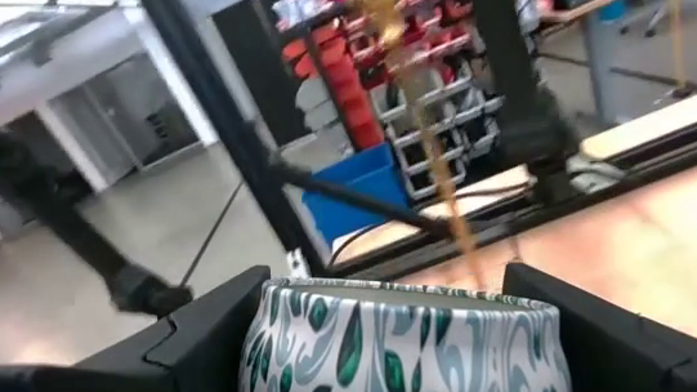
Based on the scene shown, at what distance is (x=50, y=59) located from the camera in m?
4.855

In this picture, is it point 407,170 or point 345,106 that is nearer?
point 407,170

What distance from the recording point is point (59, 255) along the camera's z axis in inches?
177.57

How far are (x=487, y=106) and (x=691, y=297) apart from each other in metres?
1.843

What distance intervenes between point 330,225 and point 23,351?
2.375 m

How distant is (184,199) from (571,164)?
4.491 metres

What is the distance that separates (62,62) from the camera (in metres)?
4.884

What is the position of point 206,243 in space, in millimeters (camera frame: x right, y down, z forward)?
(-1112, 370, 3240)

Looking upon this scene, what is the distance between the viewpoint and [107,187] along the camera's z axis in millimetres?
5578

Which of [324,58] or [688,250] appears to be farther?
[324,58]

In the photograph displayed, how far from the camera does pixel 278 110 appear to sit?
474.7 centimetres

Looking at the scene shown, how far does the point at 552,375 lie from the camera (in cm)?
6.7

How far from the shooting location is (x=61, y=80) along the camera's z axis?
493.2cm

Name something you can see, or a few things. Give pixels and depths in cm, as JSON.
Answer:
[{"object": "leaf-patterned candle pot", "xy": [406, 360], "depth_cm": 6.2}]

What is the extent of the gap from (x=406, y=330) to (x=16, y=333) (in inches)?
165.29

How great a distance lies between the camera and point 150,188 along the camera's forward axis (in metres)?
5.153

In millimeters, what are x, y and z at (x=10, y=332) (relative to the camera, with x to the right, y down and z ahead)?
(-2678, 1077, 3208)

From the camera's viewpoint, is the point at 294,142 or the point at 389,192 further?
the point at 294,142
